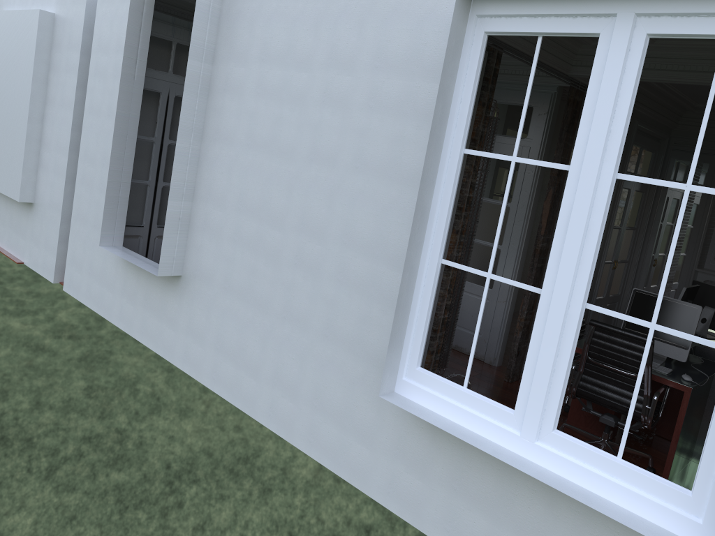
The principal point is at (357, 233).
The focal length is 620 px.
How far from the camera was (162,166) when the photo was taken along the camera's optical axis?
621cm

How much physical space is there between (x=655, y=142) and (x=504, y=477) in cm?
566

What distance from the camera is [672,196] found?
8.33m

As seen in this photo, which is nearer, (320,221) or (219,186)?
(320,221)

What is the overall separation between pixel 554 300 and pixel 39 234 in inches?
225

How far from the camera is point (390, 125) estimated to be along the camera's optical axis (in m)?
3.40

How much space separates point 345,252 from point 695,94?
454 centimetres

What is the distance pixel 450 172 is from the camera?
3.00 m

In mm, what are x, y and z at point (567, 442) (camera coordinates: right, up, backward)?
(879, -875, -2591)

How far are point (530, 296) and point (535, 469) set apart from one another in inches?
124

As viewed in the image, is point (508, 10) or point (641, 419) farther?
point (641, 419)

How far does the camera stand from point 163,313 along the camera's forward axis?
4.90m

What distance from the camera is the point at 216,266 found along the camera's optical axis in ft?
14.6

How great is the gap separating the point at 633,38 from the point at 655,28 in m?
0.09

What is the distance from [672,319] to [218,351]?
3.29 m

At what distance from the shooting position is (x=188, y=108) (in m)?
4.45

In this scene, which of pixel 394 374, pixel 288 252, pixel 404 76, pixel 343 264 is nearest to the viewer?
pixel 394 374

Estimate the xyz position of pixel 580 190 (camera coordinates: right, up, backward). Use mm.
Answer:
(924, 179, -2560)

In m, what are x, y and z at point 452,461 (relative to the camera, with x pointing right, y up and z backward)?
(0.48, -1.15, -3.10)

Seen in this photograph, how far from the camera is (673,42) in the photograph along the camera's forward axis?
4.31 meters

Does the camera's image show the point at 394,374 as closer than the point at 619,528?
No

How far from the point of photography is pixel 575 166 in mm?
2589

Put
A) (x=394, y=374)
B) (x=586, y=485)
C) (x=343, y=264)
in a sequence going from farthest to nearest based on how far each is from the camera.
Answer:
(x=343, y=264), (x=394, y=374), (x=586, y=485)
